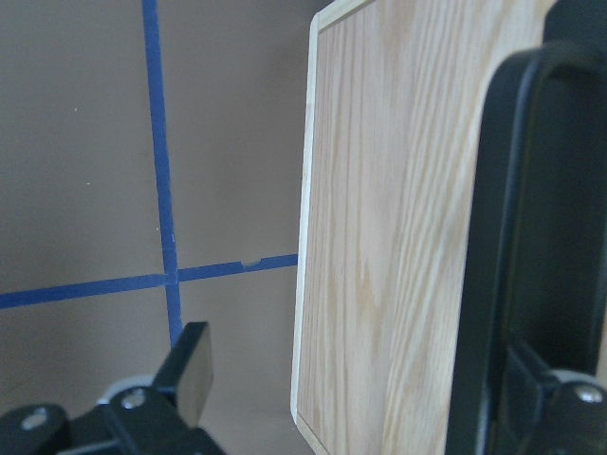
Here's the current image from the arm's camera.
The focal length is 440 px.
Operator: From the viewpoint of this shot, is the spot at pixel [22, 20] under 11 centimeters away? Yes or no?
Robot: no
Operator: What's the distance between the spot at pixel [327, 172] and the spot at pixel [137, 423] in cm? Answer in a sentence.
Robot: The estimated distance from the spot at pixel [137, 423] to the spot at pixel [327, 172] is 24.9 centimeters.
Operator: Tell me which of the spot at pixel [137, 423] and the spot at pixel [18, 210] sits nearer to the lens. Answer in a sentence.
Robot: Between the spot at pixel [137, 423] and the spot at pixel [18, 210], the one that comes first in depth is the spot at pixel [137, 423].
Operator: What depth does the camera see the spot at pixel [210, 97] at in cm? Answer in a sentence.
Robot: The distance from the camera to the spot at pixel [210, 97] is 32.6 centimeters.
Operator: I'd like the distance from the camera to the spot at pixel [502, 370]. (Unit: cm) Answer in a sentence.
Robot: Along the camera's viewing axis, the spot at pixel [502, 370] is 12.7 centimeters out.
